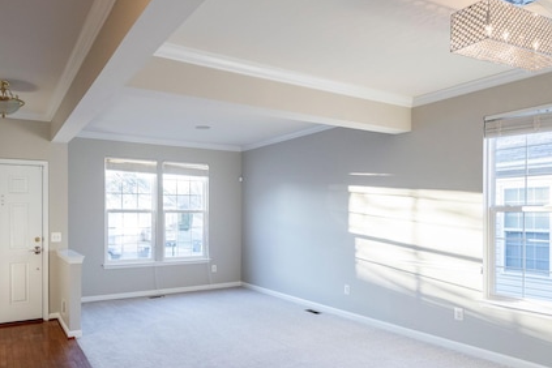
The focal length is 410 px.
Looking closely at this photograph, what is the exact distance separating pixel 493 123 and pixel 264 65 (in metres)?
2.20

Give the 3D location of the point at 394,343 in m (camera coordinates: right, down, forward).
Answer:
(1.22, 1.68, 4.29)

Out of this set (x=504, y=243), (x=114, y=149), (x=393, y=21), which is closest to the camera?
(x=393, y=21)

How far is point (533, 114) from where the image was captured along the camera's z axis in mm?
3853

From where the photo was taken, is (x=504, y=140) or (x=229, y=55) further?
(x=504, y=140)

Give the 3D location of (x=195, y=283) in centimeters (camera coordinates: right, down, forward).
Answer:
(-141, 173, 678)

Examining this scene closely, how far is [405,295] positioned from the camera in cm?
462

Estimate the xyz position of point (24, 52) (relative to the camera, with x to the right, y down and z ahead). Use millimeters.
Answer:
(-1946, -1009, 3022)

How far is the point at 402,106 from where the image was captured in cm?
468

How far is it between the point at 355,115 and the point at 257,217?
3204 mm

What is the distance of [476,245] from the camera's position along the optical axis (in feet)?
13.4

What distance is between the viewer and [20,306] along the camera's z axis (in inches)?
178

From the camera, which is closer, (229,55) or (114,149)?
(229,55)

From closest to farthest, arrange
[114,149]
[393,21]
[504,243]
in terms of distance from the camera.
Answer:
[393,21] < [504,243] < [114,149]

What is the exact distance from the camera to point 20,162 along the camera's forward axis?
4623 mm

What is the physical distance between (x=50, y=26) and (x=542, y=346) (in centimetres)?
456

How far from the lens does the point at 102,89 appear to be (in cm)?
289

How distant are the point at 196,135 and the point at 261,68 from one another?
9.67 ft

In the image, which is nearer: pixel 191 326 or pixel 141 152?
pixel 191 326

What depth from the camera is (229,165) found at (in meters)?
7.35

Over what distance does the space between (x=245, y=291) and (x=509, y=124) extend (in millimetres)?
4483

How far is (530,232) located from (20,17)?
171 inches

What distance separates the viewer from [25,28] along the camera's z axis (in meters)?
2.64
